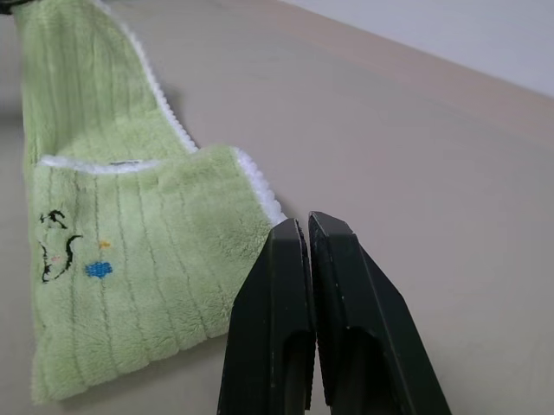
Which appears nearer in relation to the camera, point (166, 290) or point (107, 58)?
point (166, 290)

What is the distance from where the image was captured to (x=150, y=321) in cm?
15.2

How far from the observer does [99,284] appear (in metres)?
0.165

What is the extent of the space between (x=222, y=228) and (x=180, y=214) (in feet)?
0.096

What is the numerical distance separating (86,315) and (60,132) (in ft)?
0.572

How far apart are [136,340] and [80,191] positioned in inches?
4.40

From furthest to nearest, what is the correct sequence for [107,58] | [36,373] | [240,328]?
[107,58]
[36,373]
[240,328]

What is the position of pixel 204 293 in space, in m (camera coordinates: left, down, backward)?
(0.032, 0.041, -0.162)

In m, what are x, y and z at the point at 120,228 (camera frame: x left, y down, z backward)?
(0.085, 0.012, -0.192)

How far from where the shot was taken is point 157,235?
7.37 inches

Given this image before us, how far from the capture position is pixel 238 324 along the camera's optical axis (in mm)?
63

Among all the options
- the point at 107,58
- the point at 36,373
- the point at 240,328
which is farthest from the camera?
the point at 107,58

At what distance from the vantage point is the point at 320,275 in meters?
0.074

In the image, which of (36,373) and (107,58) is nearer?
(36,373)

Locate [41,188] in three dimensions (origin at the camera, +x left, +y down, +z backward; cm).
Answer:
(14.1, -1.1, -20.6)

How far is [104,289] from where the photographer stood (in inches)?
6.43

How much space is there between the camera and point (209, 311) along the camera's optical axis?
157 mm

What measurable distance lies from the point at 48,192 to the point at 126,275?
0.276 feet

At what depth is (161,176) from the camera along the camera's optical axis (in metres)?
0.221

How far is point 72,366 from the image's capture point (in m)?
0.138

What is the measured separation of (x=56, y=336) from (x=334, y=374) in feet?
0.436

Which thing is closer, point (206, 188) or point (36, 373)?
point (36, 373)

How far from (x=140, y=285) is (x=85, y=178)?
0.100 metres
